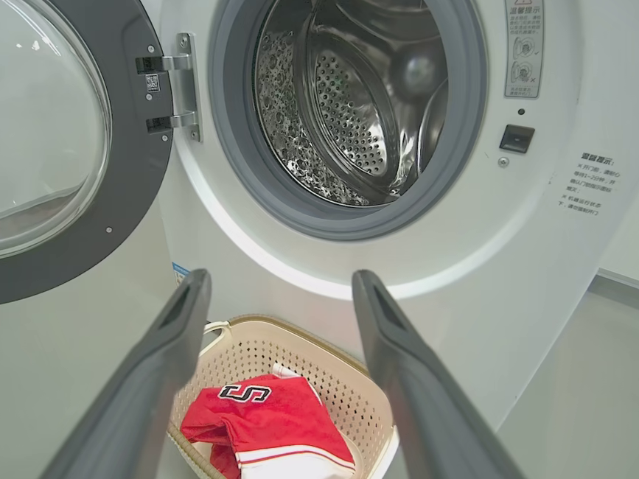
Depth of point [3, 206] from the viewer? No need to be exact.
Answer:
0.35 metres.
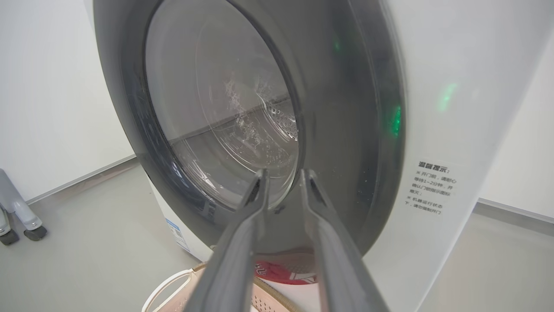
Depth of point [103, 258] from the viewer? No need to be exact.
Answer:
0.66 metres.
